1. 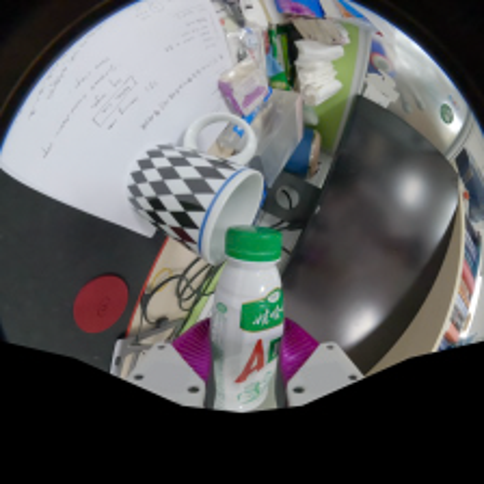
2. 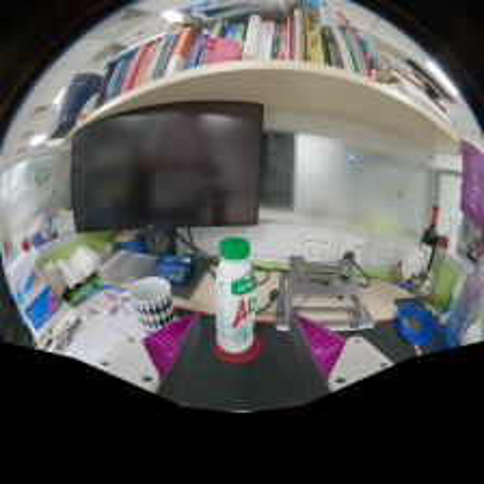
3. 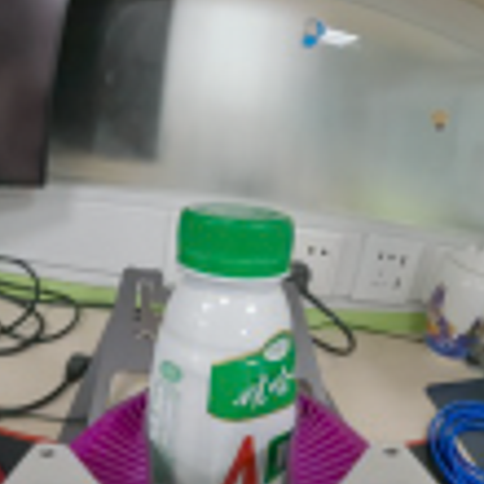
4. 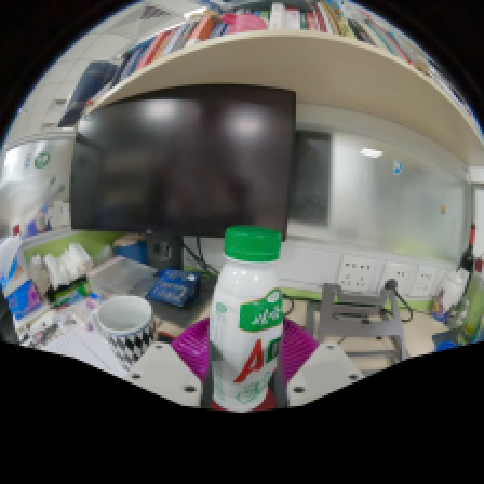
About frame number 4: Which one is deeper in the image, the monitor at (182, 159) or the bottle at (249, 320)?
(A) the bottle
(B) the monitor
(B) the monitor
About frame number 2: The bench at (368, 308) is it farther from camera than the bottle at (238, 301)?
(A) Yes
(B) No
(A) Yes
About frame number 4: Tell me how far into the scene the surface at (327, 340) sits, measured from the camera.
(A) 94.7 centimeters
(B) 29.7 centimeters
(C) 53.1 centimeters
(B) 29.7 centimeters
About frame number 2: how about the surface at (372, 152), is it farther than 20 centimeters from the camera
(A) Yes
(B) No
(A) Yes
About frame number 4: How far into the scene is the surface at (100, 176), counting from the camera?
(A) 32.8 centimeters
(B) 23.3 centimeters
(A) 32.8 centimeters
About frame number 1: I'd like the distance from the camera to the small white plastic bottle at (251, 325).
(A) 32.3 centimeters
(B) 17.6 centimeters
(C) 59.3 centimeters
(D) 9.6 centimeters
(D) 9.6 centimeters
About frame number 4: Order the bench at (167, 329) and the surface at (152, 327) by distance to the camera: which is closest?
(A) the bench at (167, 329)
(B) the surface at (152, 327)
(B) the surface at (152, 327)
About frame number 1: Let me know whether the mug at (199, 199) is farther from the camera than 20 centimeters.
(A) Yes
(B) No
(B) No
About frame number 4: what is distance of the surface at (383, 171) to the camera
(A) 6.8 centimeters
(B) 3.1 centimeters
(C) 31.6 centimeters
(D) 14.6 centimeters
(C) 31.6 centimeters
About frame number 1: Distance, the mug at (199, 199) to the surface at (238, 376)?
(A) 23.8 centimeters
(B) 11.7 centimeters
(B) 11.7 centimeters
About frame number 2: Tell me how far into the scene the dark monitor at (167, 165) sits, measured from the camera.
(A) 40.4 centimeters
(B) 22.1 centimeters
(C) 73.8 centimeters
(A) 40.4 centimeters
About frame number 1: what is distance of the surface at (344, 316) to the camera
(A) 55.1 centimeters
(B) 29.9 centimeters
(B) 29.9 centimeters
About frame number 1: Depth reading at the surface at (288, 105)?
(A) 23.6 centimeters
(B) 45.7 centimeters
(A) 23.6 centimeters
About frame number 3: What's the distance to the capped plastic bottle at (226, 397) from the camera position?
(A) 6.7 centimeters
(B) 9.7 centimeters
(B) 9.7 centimeters
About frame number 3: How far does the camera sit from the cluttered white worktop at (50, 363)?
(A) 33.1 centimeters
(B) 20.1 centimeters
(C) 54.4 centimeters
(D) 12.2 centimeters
(A) 33.1 centimeters
